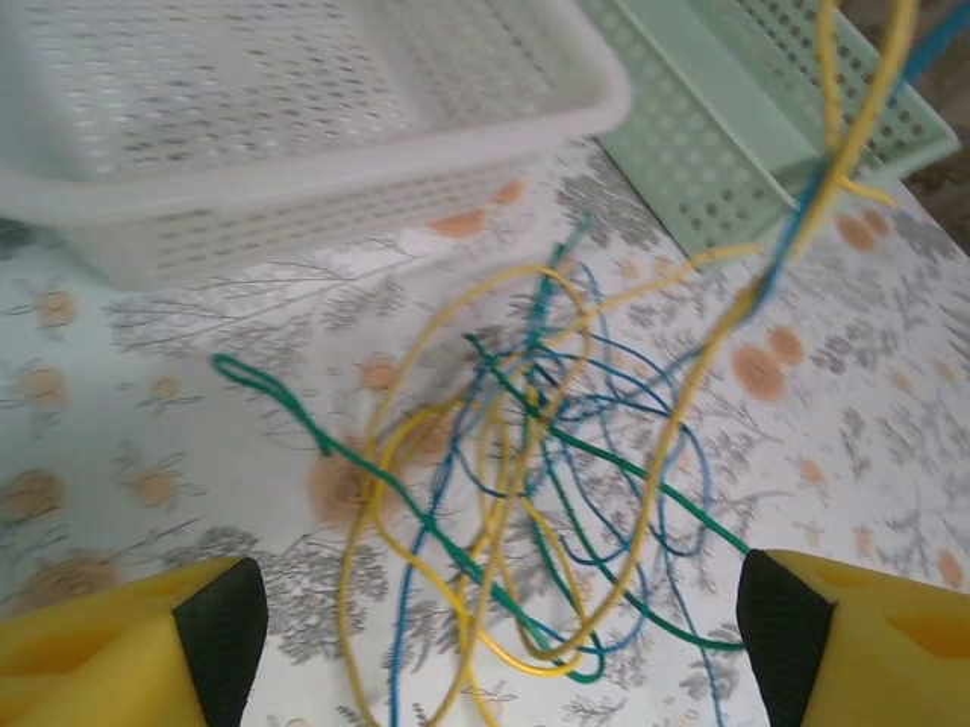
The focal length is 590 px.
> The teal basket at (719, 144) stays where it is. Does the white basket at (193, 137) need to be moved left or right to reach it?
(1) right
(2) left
1
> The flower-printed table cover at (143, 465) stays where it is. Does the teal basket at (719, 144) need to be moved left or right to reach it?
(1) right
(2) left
2
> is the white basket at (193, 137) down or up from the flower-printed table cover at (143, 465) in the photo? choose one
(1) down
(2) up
2
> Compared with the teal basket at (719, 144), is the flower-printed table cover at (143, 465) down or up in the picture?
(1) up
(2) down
2
